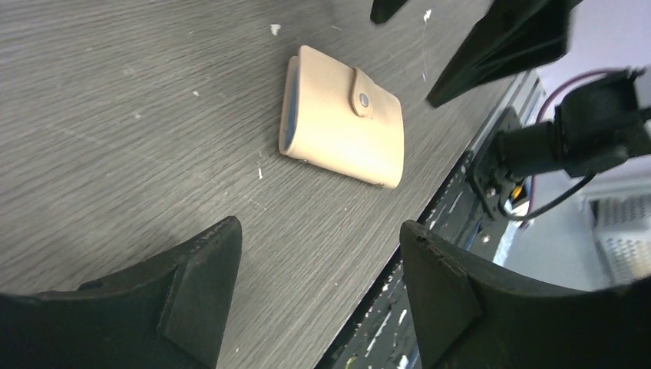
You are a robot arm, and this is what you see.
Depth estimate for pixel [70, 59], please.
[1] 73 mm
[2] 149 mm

2

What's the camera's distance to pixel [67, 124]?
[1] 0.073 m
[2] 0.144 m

2

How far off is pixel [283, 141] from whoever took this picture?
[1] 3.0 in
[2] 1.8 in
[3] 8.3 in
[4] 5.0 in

3

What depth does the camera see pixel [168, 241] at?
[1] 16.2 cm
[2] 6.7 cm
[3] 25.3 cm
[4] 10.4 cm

1

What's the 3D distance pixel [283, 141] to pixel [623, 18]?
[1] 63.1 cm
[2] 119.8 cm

1

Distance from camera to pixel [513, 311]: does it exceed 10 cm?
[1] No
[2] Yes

1

